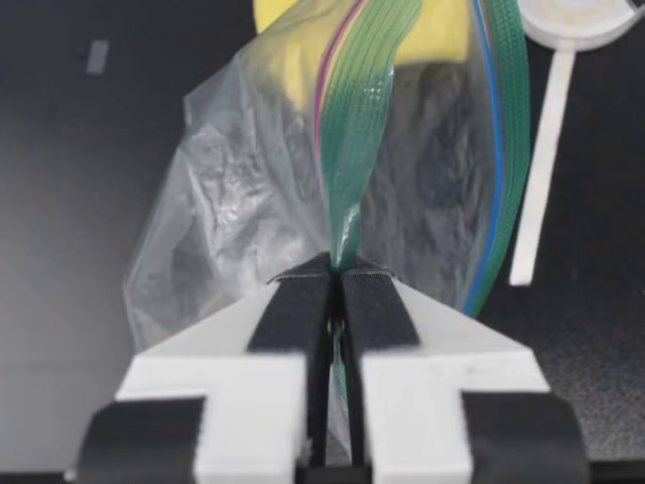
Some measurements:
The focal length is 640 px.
Work out how much farther the spot at (102, 38) lies from the camera than the spot at (566, 150) does. [mm] Just the number.

61

Where along the depth axis is the spot at (539, 323), counting from the camera, in mm? Just the number.

282

How far is the spot at (566, 150) located from the spot at (40, 19), in mm? Just the number.

292

Please tell me whether the spot at (88, 206) or the spot at (576, 319) is farther from the camera.

spot at (88, 206)

What is the depth value of the spot at (52, 380), in mm? Just the number.

328

Range to the spot at (40, 19), in mm? Just the number.

361

